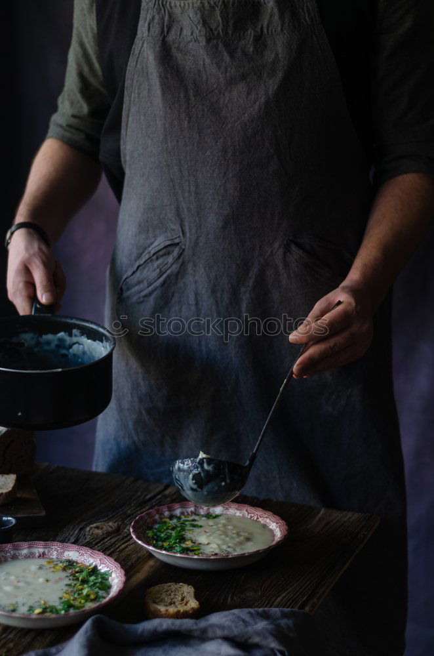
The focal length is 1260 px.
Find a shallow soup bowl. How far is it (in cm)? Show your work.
Location: (212, 559)
Opposite edges: (132, 534), (285, 535)
Apparent span = √((285 - 132)² + (535 - 534)²) = 153 px
Physical span ≈ 19.8 cm
Distance from the camera = focal length · physical span / apparent span = 1260 · 19.8 / 153 = 163.1 cm
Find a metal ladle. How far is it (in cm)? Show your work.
Location: (221, 471)
Opposite edges: (192, 499), (339, 300)
Apparent span = √((339 - 192)² + (499 - 300)²) = 247 px
Physical span ≈ 32.5 cm
Distance from the camera = focal length · physical span / apparent span = 1260 · 32.5 / 247 = 165.8 cm
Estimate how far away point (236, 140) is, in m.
1.851
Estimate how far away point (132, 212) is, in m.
1.960
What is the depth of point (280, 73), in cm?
183.1
